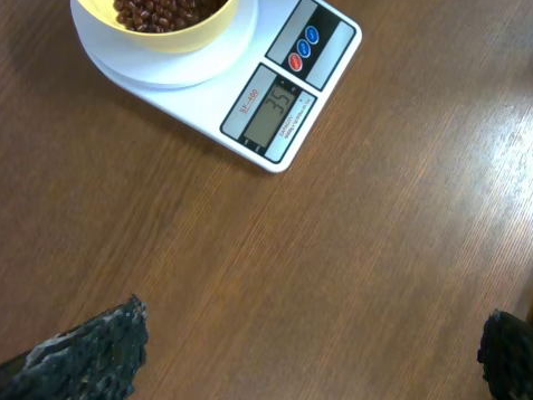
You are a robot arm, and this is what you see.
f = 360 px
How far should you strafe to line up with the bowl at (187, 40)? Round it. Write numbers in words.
nine centimetres to the left
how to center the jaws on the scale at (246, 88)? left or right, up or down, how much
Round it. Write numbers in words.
six centimetres to the left and two centimetres up
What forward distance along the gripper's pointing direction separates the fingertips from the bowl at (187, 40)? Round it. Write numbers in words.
twenty centimetres
